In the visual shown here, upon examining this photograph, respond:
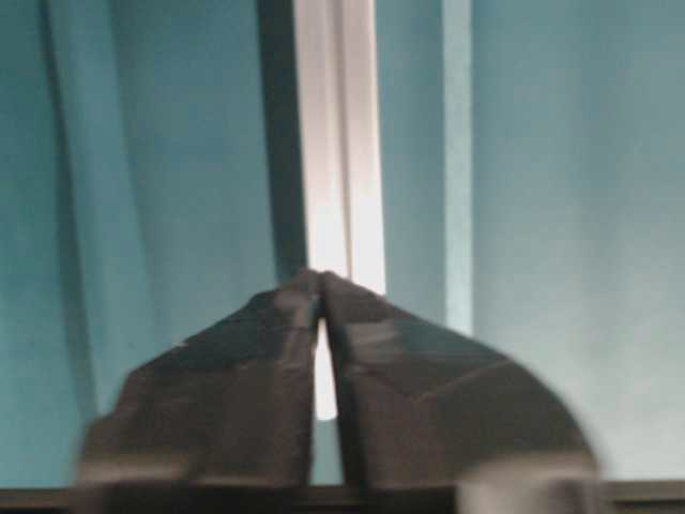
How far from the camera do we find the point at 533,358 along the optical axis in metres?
0.34

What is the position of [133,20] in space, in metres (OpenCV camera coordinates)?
(-0.090, -0.106, 0.310)

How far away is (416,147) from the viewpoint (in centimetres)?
32.0

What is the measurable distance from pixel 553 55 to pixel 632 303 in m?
0.12

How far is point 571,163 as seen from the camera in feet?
1.04

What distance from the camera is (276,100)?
31.6 cm

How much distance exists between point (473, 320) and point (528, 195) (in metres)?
0.07

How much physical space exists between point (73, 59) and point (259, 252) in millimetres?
124

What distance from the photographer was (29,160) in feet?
1.06

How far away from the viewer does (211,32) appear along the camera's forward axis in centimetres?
31.0

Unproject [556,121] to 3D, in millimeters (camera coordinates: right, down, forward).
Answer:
(104, -60, 313)

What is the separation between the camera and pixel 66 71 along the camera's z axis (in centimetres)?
31.6

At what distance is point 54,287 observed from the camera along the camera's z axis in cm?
34.0

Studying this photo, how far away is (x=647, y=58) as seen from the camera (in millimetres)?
304

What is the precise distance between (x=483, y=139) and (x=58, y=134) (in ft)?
0.66

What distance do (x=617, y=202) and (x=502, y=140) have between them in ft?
0.20

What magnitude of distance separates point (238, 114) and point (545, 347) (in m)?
0.19

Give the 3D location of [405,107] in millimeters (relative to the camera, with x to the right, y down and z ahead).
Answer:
(35, -67, 316)
